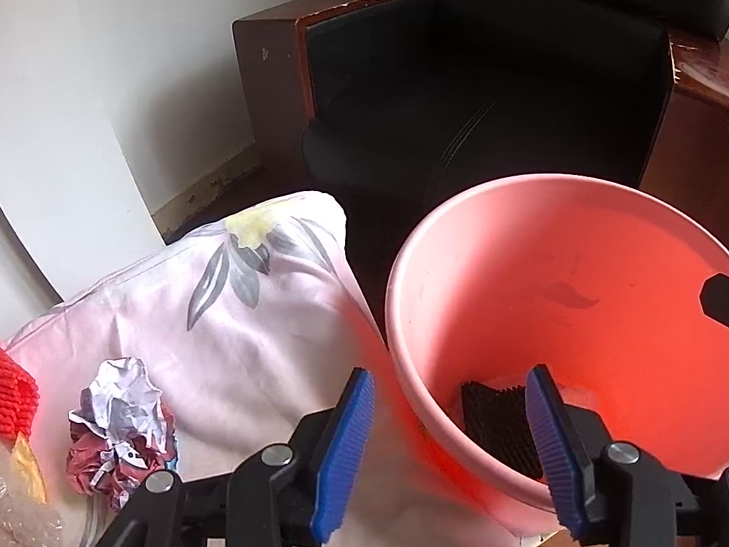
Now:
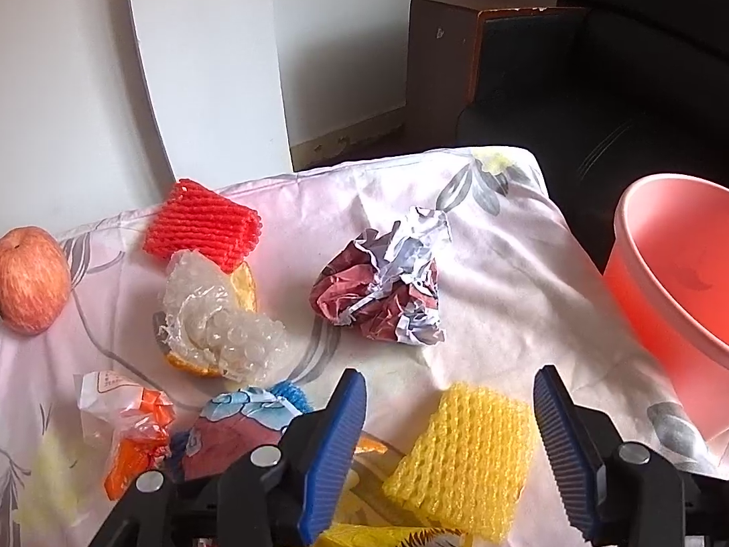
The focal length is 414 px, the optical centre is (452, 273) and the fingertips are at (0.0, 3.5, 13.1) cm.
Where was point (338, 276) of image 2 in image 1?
[75, 448]
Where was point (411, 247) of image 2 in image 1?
[121, 408]
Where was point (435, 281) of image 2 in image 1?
[173, 428]
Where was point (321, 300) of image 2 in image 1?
[71, 474]
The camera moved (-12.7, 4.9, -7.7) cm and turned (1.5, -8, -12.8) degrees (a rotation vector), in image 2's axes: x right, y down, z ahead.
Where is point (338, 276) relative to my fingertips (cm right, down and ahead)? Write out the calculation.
In image 1: (75, 448)
Lens distortion: too large to triangulate
Depth by eye ≈ 23.4 cm
Right of the camera ≈ -6.6 cm
Down from the camera ≈ 0.2 cm
Offset = (right, down, depth) − fingertips = (-6.6, 0.2, 23.4) − (0.0, 3.5, 13.1) = (-6.6, -3.3, 10.3) cm
Is that point where the fingertips would close? no
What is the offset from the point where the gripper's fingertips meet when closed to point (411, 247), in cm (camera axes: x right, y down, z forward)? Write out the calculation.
In image 1: (121, 408)
Lens distortion: too large to triangulate
Depth by eye ≈ 24.2 cm
Right of the camera = (x − centre x) × depth ÷ focal length = (411 − 452) × 24.2 ÷ 414 = -2.4 cm
Down from the camera = (y − centre y) × depth ÷ focal length = (247 − 273) × 24.2 ÷ 414 = -1.5 cm
Offset = (right, down, depth) − fingertips = (-2.4, -1.5, 24.2) − (0.0, 3.5, 13.1) = (-2.4, -5.0, 11.1) cm
Is that point where the fingertips would close? no
